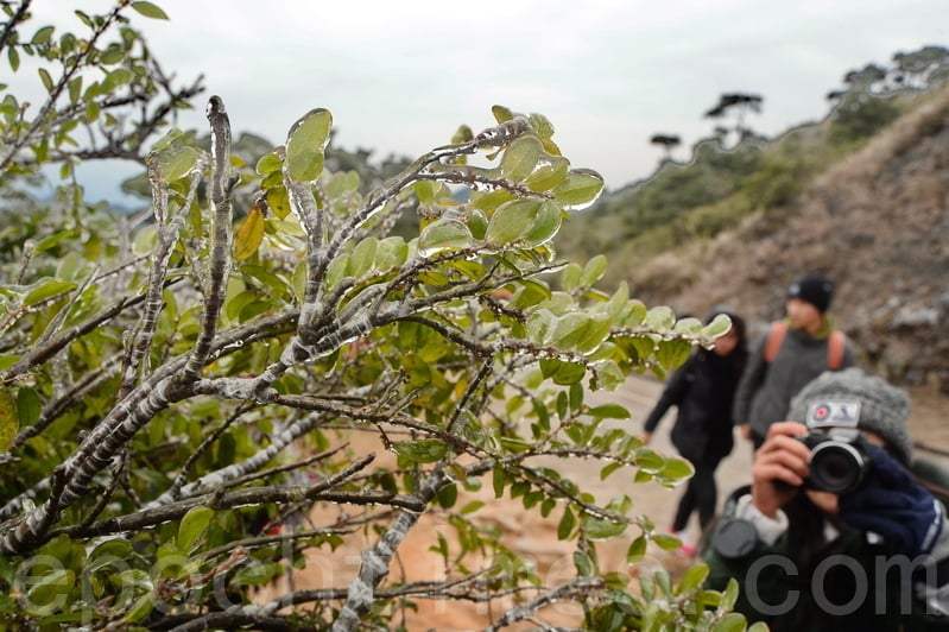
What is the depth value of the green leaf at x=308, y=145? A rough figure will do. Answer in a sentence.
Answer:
The camera sees the green leaf at x=308, y=145 at a depth of 21 inches.
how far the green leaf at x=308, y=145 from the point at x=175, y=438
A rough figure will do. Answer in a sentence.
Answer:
As the crow flies, the green leaf at x=308, y=145 to the point at x=175, y=438 is 14 inches.
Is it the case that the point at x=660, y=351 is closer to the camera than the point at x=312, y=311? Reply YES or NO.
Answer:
NO.
